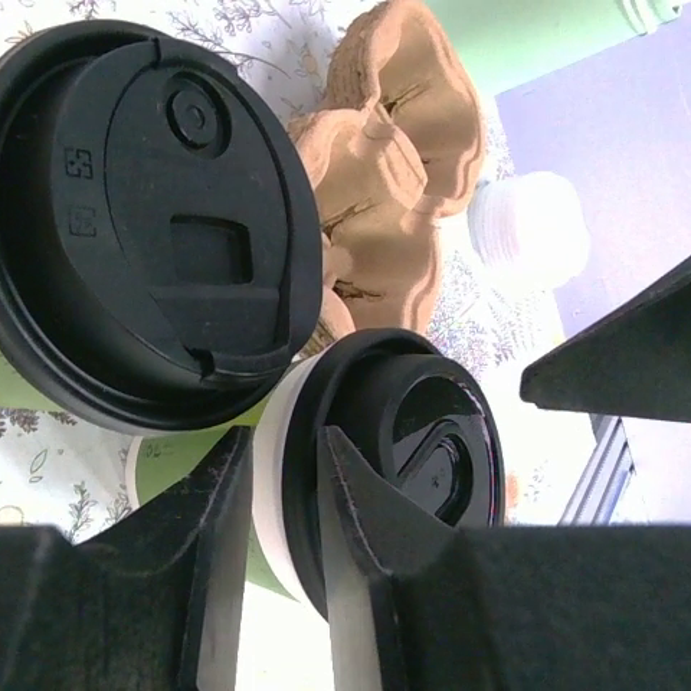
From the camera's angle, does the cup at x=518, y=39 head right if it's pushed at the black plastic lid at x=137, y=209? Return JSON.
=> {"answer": "no"}
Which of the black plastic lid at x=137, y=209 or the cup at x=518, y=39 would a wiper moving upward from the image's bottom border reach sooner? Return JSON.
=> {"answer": "the black plastic lid"}
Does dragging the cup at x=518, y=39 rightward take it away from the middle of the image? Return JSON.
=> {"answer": "yes"}
